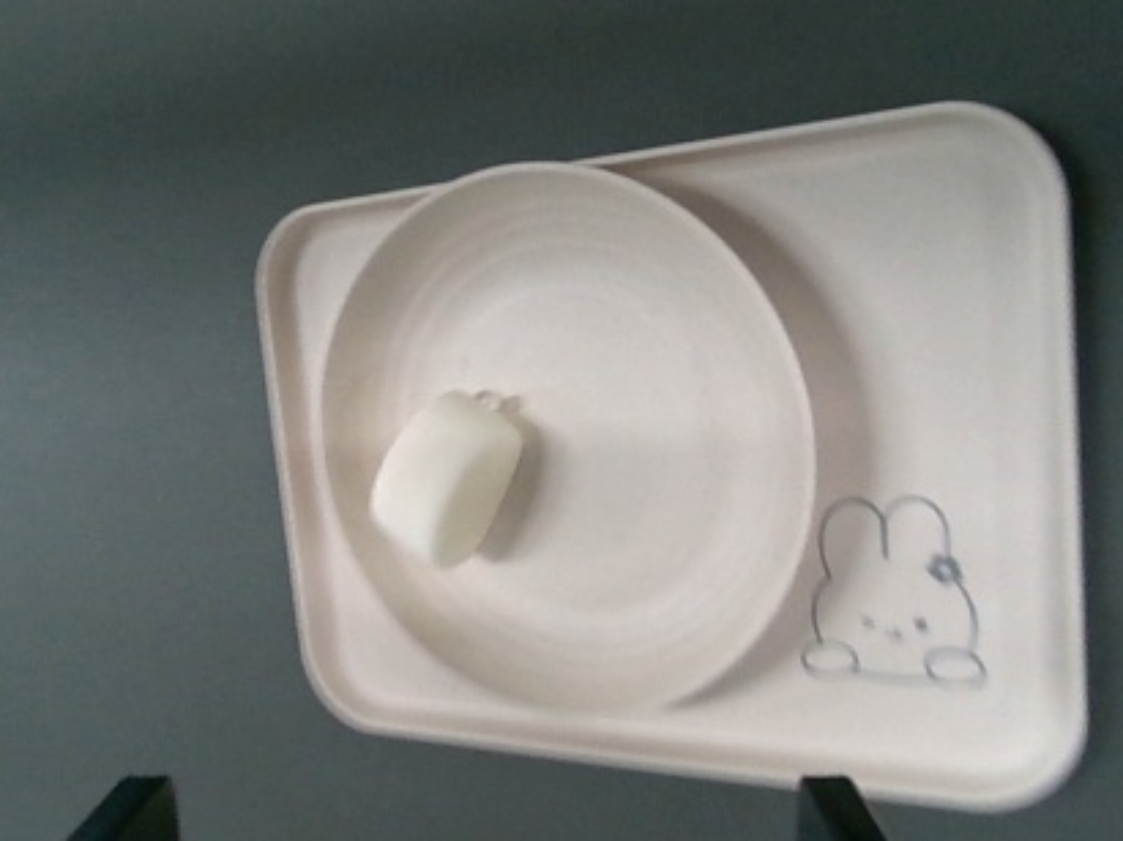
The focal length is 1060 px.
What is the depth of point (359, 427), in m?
0.423
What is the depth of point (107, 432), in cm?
49.4
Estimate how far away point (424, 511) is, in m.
0.365
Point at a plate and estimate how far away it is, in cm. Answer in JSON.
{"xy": [558, 288], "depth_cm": 37.7}
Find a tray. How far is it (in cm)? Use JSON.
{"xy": [916, 667], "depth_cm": 33.9}
